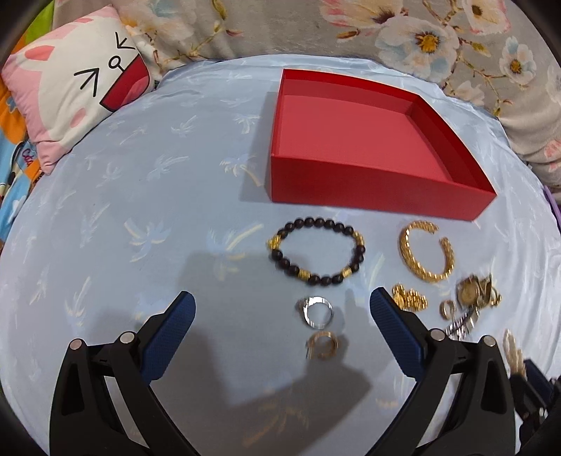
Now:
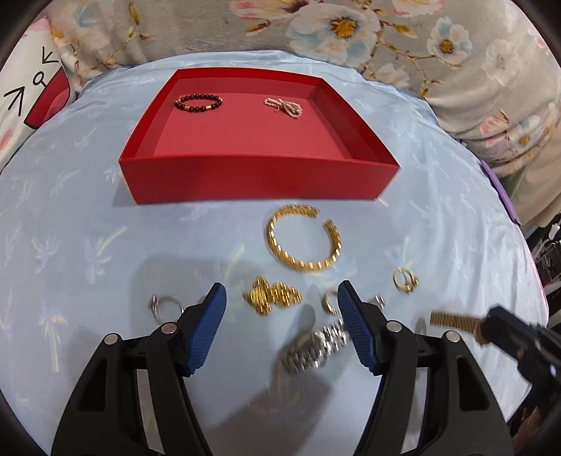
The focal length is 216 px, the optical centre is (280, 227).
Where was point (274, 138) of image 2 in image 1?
[389, 152]
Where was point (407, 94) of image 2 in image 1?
[483, 113]
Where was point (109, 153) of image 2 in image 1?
[221, 144]
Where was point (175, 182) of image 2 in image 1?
[325, 186]
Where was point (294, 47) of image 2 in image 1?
[382, 58]
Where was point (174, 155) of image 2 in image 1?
[335, 161]
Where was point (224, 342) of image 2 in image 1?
[367, 343]
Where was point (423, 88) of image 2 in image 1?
[496, 108]
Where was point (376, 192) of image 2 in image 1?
[474, 215]
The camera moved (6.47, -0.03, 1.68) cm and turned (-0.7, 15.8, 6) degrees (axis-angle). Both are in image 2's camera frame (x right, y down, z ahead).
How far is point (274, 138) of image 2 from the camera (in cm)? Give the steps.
In image 1: (389, 152)
Lens distortion: too large to triangulate
Estimated depth ≈ 24.3 cm
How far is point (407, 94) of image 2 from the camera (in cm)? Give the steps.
In image 1: (483, 113)
Lens distortion: too large to triangulate
Estimated depth ≈ 47.5 cm
